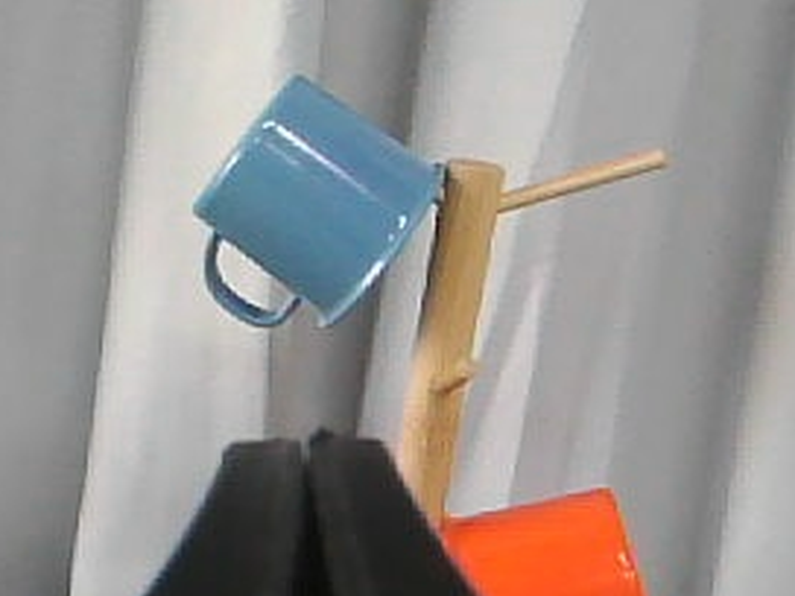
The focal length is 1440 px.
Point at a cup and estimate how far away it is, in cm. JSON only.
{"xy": [320, 194], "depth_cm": 49.9}
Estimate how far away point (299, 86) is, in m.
0.522
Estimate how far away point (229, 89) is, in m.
0.678
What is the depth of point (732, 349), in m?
0.683
